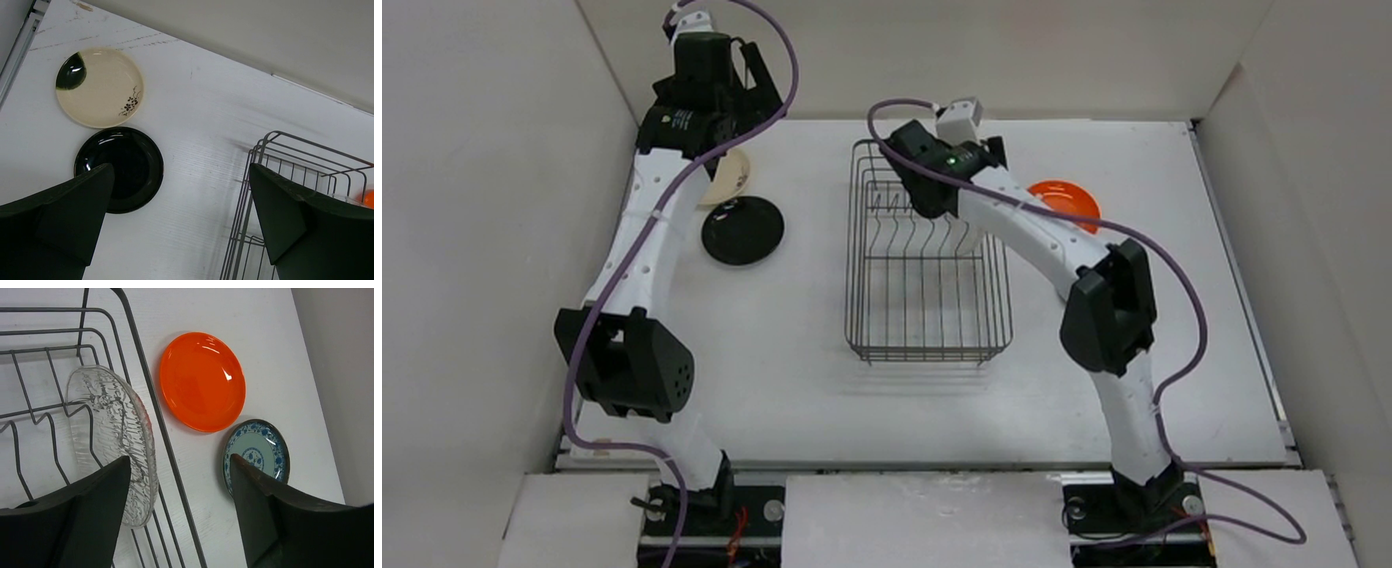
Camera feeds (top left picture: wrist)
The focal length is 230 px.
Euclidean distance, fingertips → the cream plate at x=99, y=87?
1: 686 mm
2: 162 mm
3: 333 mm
3
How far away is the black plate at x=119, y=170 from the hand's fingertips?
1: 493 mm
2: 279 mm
2
